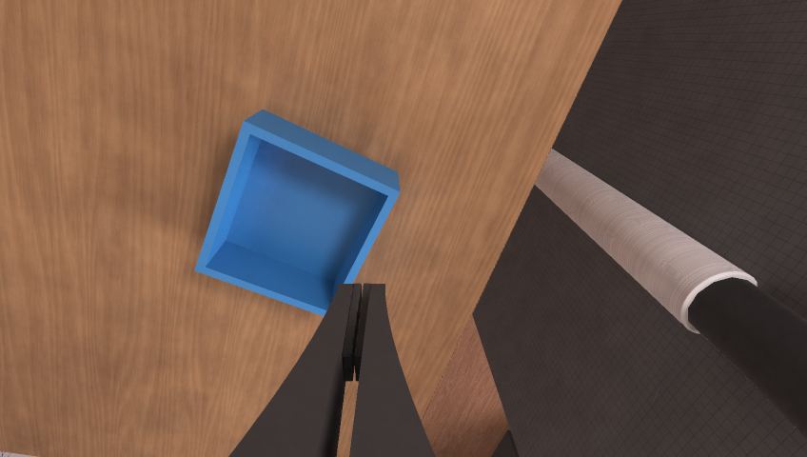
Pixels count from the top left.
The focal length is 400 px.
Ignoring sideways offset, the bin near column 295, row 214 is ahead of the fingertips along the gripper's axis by 26.0 cm.
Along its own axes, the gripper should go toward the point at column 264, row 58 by 10.3 cm left and 5.5 cm up.
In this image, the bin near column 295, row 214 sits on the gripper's left.
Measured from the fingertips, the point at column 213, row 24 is 31.1 cm away.
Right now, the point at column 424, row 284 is 32.5 cm from the gripper tips.
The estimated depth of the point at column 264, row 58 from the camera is 34.1 cm.
